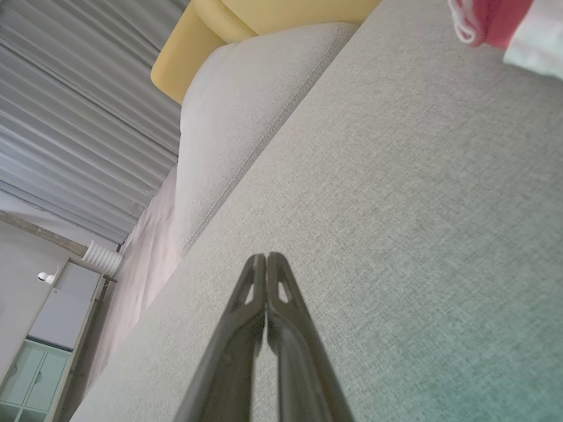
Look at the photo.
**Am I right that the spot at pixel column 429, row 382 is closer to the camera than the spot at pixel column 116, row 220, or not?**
yep

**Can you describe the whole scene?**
The tilted view is mostly filled by a grey fabric seat, with a light grey cushion and yellow padding along its far edge. A piece of red and white cloth lies in the upper right corner, and gripper fingers reach in from the bottom. In the background there are grey curtains, a pale floor and pale green cabinet fronts.

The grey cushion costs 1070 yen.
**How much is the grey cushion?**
The grey cushion costs 1070 yen.

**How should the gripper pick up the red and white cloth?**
Pinch a loose fold of it gently and lift slowly so the fabric doesn't slip or snag.

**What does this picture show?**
It shows a gripper over a grey upholstered surface, with a grey cushion, yellow padding and a bit of red and white cloth in view.

